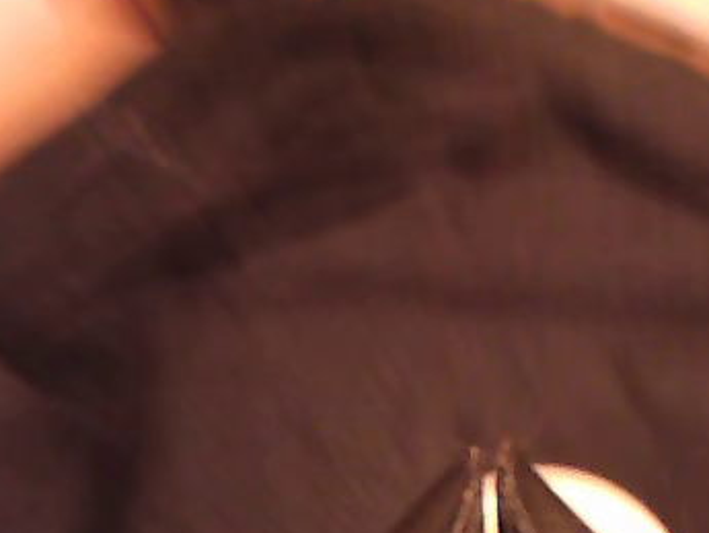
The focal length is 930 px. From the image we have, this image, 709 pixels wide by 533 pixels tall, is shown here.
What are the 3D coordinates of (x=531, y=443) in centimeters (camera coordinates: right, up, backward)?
(7.0, -7.1, -36.7)

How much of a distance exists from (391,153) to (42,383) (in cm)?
18.3

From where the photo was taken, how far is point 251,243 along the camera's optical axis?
42.3 cm

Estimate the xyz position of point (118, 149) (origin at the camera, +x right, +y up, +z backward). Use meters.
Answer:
(-0.110, 0.055, -0.451)

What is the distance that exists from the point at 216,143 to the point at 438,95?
0.363ft

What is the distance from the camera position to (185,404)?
39.3 centimetres

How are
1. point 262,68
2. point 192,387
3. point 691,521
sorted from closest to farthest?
point 691,521 < point 192,387 < point 262,68

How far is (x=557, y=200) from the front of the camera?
439 millimetres

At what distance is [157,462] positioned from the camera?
37.9cm

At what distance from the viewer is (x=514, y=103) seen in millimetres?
455

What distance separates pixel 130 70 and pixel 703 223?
0.990 ft

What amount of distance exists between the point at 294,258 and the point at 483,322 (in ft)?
0.30

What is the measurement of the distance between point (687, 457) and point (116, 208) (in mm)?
265

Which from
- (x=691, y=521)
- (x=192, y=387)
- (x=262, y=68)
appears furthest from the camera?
(x=262, y=68)

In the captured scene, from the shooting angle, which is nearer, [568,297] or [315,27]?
[568,297]

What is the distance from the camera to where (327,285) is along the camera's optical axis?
42.0cm

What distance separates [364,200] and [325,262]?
35 millimetres

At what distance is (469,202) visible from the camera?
1.446 ft

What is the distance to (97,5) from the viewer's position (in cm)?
55.3

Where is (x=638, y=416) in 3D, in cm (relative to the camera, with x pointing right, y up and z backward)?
(11.4, -6.1, -36.8)

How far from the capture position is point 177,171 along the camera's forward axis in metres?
0.44

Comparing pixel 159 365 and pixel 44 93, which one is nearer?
pixel 159 365

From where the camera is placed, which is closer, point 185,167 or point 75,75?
point 185,167
